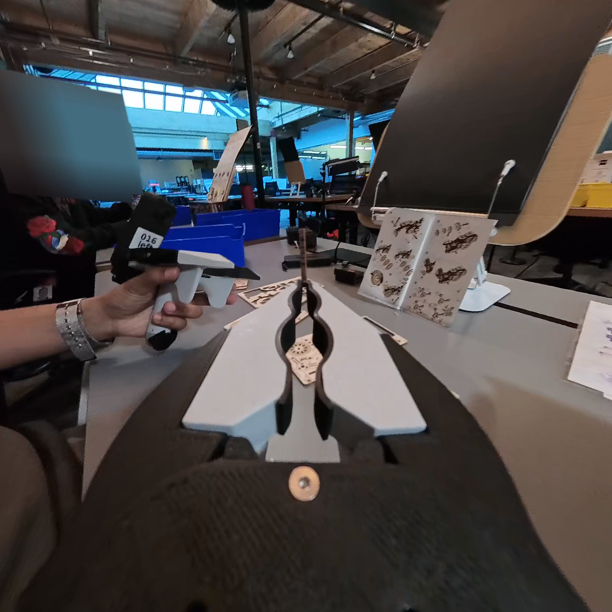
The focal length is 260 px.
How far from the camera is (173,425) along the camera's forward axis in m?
0.064

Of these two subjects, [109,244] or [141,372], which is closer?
[141,372]

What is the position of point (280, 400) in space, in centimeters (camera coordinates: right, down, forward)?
(-0.7, 2.6, 7.0)

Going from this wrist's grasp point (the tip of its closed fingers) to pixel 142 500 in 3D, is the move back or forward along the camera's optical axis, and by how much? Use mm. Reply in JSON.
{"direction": "back", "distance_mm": 102}

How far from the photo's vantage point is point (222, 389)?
0.240ft

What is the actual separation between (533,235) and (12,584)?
0.557m

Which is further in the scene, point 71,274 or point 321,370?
point 71,274

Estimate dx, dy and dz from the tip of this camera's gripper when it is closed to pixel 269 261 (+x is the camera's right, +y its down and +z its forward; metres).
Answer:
(-0.109, -0.118, 0.612)

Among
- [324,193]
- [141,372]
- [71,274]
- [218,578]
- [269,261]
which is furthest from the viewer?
[324,193]

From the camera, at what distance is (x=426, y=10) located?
283.2 cm

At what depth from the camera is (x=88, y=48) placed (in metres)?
4.229

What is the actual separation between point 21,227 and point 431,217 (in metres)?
1.191

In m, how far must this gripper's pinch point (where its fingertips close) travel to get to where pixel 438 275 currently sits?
0.322

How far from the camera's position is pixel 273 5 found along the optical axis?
3.875m

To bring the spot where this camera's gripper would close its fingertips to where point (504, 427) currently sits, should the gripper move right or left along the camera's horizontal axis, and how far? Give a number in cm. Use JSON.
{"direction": "right", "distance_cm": 17.9}

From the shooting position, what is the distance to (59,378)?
129.6cm

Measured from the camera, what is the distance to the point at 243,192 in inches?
48.28

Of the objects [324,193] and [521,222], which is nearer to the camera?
[521,222]

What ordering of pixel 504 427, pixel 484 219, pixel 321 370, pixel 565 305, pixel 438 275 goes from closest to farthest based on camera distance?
pixel 321 370 → pixel 504 427 → pixel 484 219 → pixel 438 275 → pixel 565 305

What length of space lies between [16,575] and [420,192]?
592 millimetres

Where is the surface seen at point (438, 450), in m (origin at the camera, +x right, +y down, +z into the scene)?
(0.031, 0.033, 0.059)

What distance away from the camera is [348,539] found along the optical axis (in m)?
0.043

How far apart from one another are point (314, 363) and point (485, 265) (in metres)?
3.216

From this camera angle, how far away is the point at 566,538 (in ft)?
0.524

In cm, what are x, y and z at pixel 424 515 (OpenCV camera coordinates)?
(2.1, 3.7, 4.6)

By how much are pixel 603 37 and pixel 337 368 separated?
0.546 meters

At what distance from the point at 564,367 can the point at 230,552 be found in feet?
1.339
